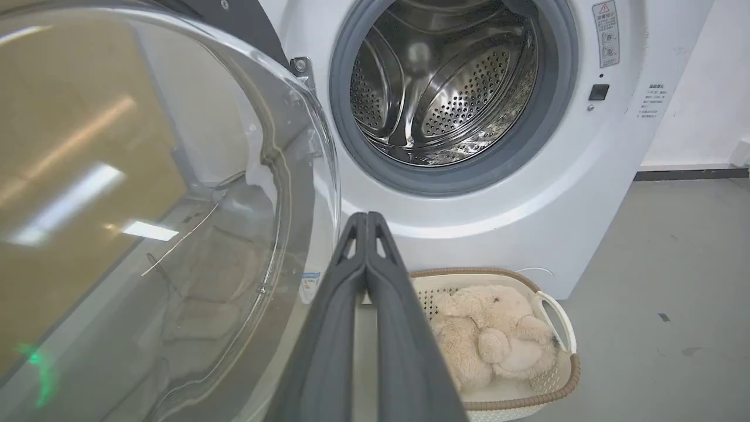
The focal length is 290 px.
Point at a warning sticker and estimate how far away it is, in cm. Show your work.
Pixel: (654, 98)
Edge pixels: (648, 117), (662, 83)
Span in pixels = √((662 - 648)² + (117 - 83)²) = 37 px
True span ≈ 4.6 cm
Distance from the camera = focal length · true span / span in pixels = 290 · 4.6 / 37 = 36.1 cm
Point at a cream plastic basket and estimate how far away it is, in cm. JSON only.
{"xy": [524, 399], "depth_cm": 37.7}
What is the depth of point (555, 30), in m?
0.345
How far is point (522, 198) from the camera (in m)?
0.494
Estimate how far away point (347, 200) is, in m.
0.510
